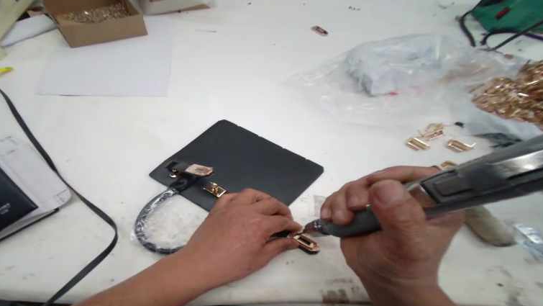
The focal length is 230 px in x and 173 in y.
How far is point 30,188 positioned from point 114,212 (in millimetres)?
116

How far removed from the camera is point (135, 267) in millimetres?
208

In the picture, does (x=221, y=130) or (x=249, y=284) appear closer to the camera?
(x=249, y=284)

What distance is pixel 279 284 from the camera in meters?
0.225

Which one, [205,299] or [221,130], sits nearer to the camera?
[205,299]

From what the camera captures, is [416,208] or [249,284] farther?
[249,284]

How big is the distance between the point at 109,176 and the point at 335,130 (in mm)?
351

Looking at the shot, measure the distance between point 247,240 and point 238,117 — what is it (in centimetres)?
26.6

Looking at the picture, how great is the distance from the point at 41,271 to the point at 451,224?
0.398m

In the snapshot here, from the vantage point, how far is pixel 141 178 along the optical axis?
0.284m

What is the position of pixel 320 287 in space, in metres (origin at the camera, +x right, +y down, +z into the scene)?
(0.056, 0.199, 0.232)

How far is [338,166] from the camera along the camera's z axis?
0.350 metres

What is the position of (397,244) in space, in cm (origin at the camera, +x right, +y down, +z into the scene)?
(7.9, 7.8, 14.9)

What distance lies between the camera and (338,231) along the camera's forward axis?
20.1 centimetres

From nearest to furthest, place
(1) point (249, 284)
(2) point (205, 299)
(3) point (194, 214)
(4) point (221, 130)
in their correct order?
(2) point (205, 299)
(1) point (249, 284)
(3) point (194, 214)
(4) point (221, 130)

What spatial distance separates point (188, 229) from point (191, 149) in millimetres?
156

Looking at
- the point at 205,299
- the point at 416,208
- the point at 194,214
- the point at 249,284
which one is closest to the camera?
the point at 416,208

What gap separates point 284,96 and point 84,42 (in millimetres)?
401

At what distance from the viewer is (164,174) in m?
0.290

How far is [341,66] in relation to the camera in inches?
18.92

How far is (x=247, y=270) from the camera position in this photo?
0.182 m

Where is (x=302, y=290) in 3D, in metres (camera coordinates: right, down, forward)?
(0.036, 0.201, 0.225)

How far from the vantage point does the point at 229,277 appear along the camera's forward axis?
0.170 metres
